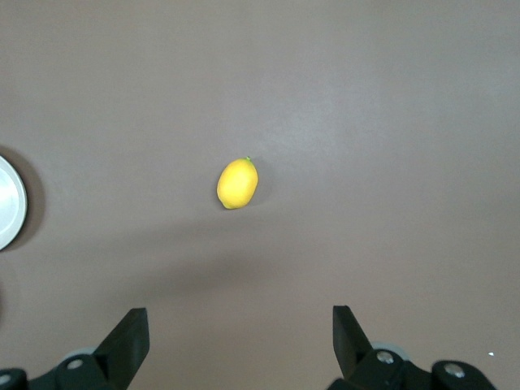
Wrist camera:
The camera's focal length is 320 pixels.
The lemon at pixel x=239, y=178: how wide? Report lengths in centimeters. 6.9
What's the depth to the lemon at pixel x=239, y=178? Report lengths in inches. 19.8
